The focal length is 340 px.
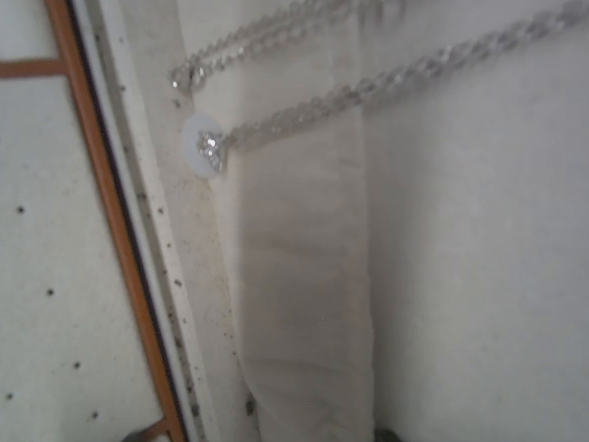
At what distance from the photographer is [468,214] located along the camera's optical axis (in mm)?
77

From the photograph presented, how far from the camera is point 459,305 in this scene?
3.31 inches

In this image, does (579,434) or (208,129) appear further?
(208,129)

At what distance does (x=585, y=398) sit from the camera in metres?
0.073

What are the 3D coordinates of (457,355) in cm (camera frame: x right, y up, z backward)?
(4.0, -3.1, -8.6)

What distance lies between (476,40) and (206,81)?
7.1cm

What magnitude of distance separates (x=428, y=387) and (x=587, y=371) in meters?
0.033

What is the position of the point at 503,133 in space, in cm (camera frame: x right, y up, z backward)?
(3.9, 1.5, -7.0)

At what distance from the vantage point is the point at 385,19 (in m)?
0.075

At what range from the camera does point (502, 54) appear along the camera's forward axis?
0.223 feet

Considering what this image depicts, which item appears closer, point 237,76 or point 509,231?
point 509,231

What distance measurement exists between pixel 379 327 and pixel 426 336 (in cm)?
1.3

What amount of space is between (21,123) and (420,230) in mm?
103

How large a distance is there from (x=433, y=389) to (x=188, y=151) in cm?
9.7

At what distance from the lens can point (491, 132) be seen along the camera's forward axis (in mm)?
71

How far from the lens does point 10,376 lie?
3.18 inches

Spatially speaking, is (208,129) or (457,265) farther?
(208,129)

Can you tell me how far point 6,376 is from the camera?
0.263 ft

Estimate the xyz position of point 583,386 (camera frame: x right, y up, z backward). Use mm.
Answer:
(57, -31, -73)

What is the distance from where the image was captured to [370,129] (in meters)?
0.084
